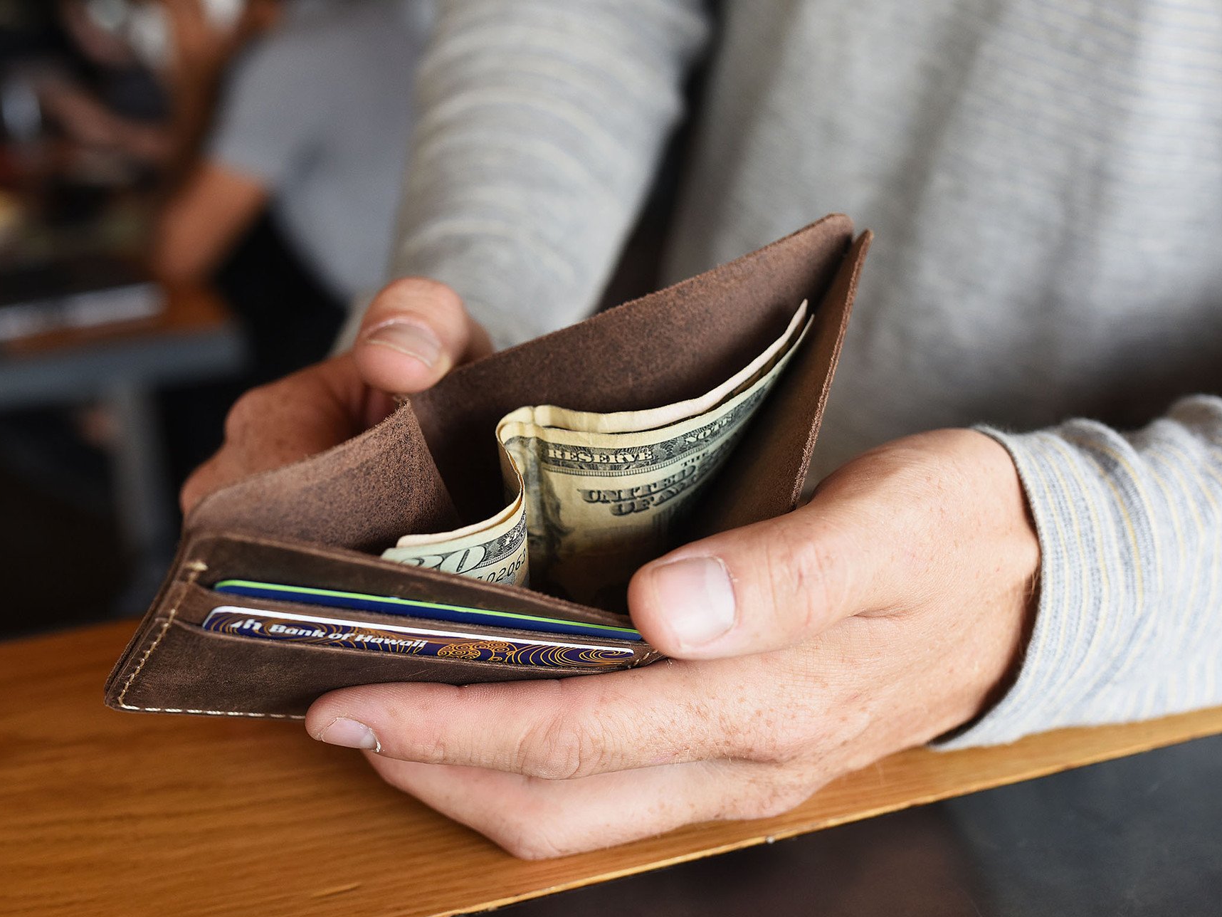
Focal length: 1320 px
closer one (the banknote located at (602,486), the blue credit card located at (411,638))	blue credit card
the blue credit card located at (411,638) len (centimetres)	7.5
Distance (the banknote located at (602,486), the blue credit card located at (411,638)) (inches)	2.2
